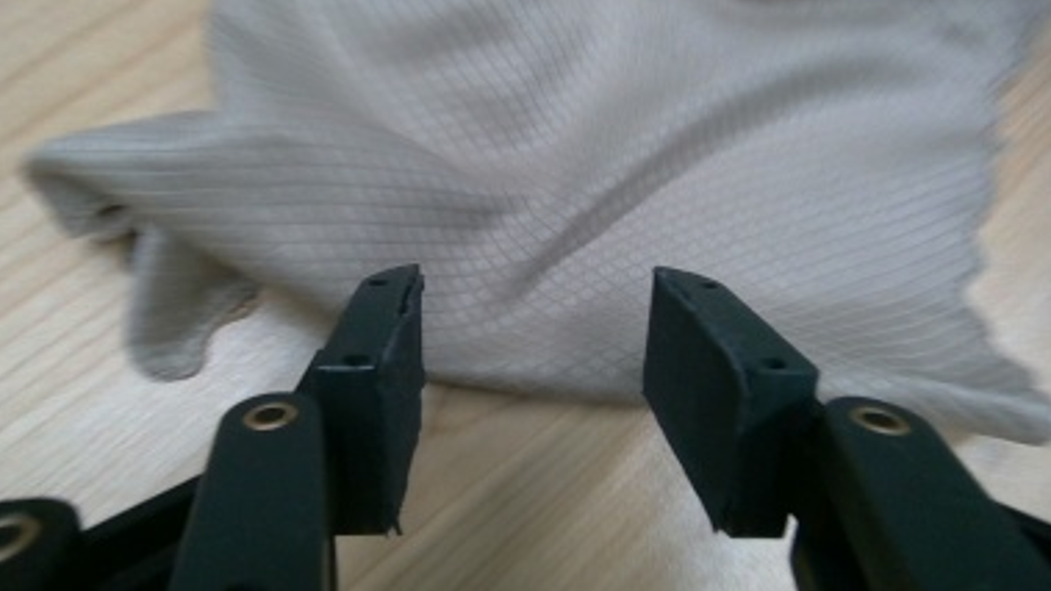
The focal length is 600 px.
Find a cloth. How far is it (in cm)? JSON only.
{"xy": [544, 120], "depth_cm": 13.5}
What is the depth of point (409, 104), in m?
0.121
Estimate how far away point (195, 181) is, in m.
0.092
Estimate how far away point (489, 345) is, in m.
0.102
